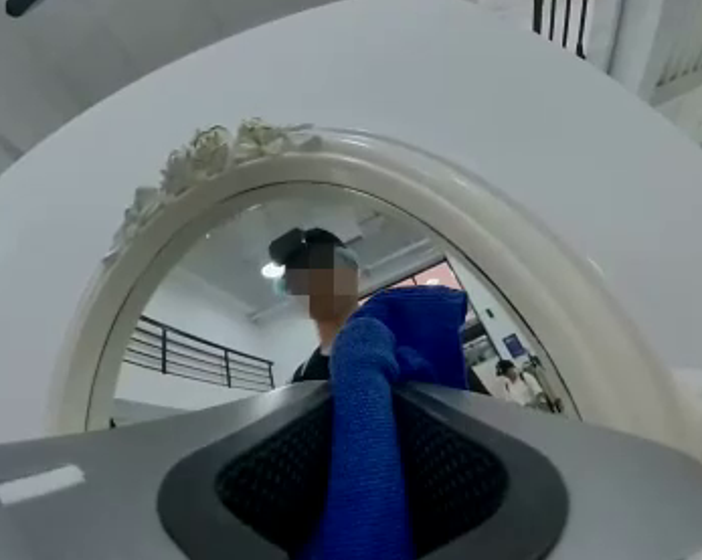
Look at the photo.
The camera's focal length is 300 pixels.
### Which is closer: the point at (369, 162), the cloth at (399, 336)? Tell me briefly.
The cloth at (399, 336), by the look of it.

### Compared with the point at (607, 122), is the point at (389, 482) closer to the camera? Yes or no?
Yes

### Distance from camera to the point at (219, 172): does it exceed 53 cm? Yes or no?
No

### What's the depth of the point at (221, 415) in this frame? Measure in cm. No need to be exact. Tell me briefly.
It's 8 cm away.

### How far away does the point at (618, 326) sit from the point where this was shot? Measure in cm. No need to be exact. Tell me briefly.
Roughly 14 cm from the viewpoint.

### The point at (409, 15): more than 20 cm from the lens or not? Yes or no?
Yes

